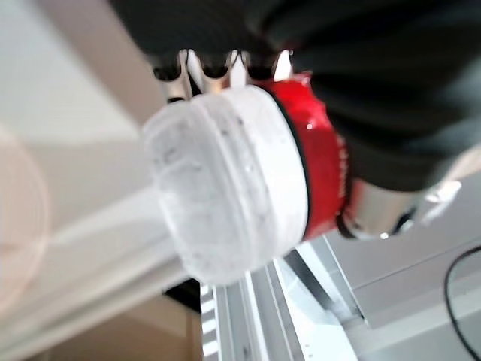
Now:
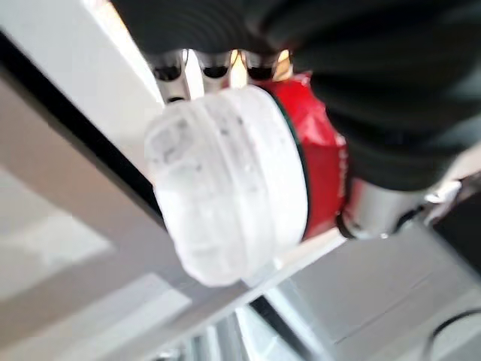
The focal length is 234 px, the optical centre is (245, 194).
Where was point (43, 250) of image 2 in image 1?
[108, 158]
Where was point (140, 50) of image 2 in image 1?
on the gripper
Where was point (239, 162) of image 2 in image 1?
moved
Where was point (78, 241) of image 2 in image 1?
[136, 155]
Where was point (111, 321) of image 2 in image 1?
[155, 231]
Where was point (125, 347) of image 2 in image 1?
[164, 256]
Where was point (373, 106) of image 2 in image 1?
on the gripper
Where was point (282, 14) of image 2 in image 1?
on the gripper
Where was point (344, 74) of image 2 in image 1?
on the gripper
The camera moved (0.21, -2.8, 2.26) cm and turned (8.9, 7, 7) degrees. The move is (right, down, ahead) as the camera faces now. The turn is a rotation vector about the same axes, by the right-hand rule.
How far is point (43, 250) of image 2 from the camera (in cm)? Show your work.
Same point in image 1: (108, 158)
Lens distortion: small
With the camera's turn undone = (108, 158) rotated by (-8.9, -7, -7) degrees = (66, 213)
Parallax in y = 213 - 250 = -37 px
Pixels from centre = 213 - 194 = 19 px
Depth = (focal length * move down - pixels from centre * move ahead) / parallax = (234 * (-2.8) - 19 * 2.26) / (-37) = (-655.2 - 42.94) / (-37) = -698.14 / (-37) = 18.9 cm
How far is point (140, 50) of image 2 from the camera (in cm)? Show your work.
Same point in image 1: it moves with the camera, so can't triangulate
Depth by eye ≈ 8.6 cm
